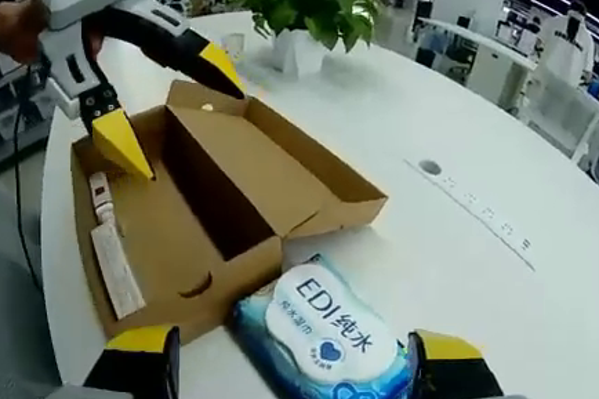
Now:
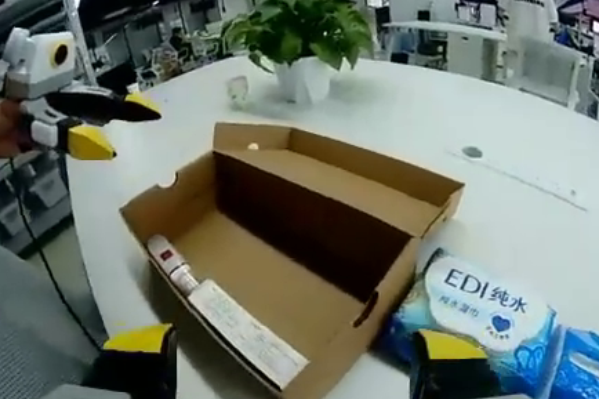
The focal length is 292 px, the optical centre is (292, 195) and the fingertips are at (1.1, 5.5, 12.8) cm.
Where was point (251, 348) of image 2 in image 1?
[115, 283]
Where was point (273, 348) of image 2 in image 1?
[128, 288]
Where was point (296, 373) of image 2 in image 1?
[134, 314]
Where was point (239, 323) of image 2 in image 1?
[115, 262]
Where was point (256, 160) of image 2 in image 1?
[191, 124]
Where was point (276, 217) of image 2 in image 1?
[197, 179]
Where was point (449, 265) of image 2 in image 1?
[311, 274]
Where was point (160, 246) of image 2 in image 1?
[98, 182]
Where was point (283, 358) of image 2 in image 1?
[130, 298]
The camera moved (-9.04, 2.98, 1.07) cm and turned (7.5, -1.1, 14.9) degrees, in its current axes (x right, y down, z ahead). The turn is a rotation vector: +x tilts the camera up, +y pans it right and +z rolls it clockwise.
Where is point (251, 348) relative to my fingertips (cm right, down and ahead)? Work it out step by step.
Same point in image 1: (115, 283)
Lens distortion: too large to triangulate
Estimated depth ≈ 18.3 cm
Right of the camera ≈ -2.9 cm
Down from the camera ≈ 10.7 cm
Offset = (right, down, depth) − fingertips = (-2.9, 10.7, 18.3) − (1.1, 5.5, 12.8) = (-4.0, 5.2, 5.5) cm
Between the fingers? no
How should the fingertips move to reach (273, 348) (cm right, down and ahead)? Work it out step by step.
Same point in image 1: (128, 288)
Lens distortion: too large to triangulate
Estimated depth ≈ 18.1 cm
Right of the camera ≈ -1.3 cm
Down from the camera ≈ 10.5 cm
Offset = (right, down, depth) − fingertips = (-1.3, 10.5, 18.1) − (1.1, 5.5, 12.8) = (-2.4, 5.0, 5.3) cm
Between the fingers? no
